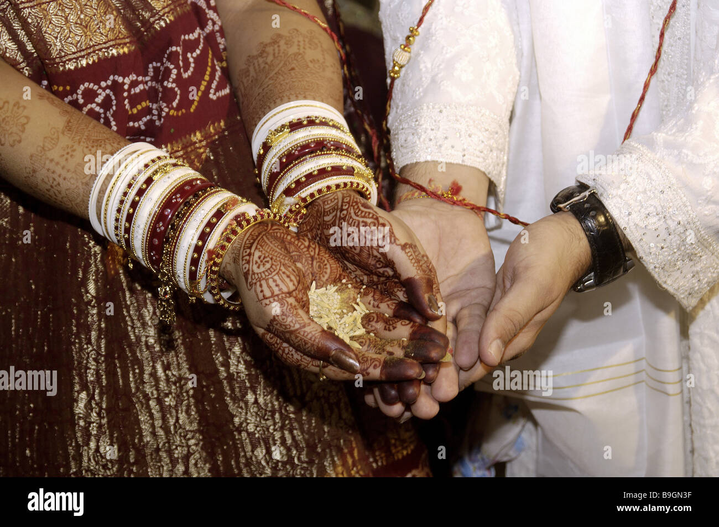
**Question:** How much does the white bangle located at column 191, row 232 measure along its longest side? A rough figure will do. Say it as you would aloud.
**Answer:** sixty-four millimetres

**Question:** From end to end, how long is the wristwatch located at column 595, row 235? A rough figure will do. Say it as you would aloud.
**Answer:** seventy millimetres

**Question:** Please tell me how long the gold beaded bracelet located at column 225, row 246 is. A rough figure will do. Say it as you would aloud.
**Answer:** sixty-four millimetres

